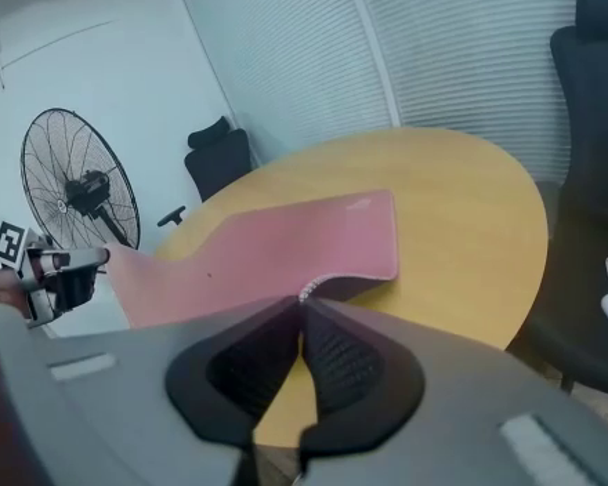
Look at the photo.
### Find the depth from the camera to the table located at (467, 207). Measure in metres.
About 0.272 m

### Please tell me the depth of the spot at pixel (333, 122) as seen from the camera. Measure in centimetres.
About 86.5 cm

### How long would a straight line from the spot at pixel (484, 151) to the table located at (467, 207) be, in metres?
About 0.231 m

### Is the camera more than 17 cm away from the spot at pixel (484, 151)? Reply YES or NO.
YES

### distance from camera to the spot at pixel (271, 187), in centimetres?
About 65.3 cm

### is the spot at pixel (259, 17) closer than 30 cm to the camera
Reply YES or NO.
NO

